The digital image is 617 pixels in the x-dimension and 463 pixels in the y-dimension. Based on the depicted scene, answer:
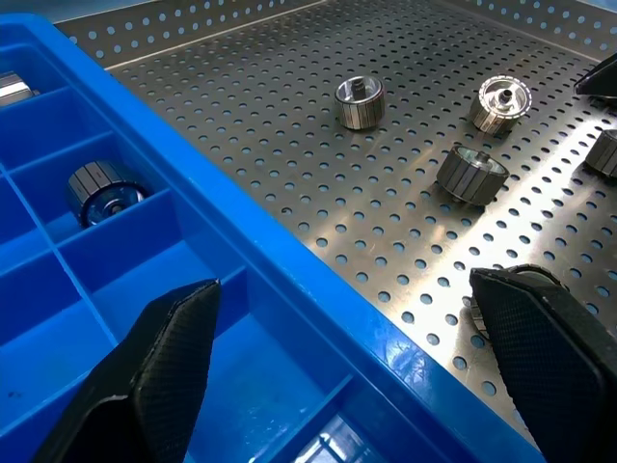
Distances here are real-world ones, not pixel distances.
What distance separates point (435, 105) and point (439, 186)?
98mm

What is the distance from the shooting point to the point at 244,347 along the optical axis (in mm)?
168

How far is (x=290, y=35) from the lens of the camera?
0.382 meters

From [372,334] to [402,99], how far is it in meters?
0.261

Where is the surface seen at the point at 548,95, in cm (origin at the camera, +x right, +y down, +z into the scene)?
(21.1, -12.3, 33.6)

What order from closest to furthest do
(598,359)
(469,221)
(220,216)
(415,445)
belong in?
(598,359) → (415,445) → (220,216) → (469,221)

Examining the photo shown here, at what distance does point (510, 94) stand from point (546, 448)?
277mm

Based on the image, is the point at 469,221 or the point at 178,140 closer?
the point at 178,140

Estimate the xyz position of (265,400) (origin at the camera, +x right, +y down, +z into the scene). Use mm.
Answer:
(-19, 69, 156)

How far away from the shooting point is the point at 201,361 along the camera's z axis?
8.7 cm

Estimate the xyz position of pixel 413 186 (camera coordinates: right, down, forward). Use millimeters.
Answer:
(68, -32, 255)

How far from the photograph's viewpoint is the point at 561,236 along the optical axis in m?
0.235

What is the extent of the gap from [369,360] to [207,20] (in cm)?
38.7

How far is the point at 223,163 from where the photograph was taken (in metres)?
0.261

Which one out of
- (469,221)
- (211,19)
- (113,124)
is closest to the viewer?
(113,124)

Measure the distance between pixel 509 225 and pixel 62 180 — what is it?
257 millimetres

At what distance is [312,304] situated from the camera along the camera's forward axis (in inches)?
4.59

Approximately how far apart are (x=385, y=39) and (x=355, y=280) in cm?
29.3

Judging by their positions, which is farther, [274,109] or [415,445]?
[274,109]

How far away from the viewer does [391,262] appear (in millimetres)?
215

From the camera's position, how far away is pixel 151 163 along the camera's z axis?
171 millimetres

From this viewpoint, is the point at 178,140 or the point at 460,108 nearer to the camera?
the point at 178,140

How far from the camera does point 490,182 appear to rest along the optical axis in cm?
22.4
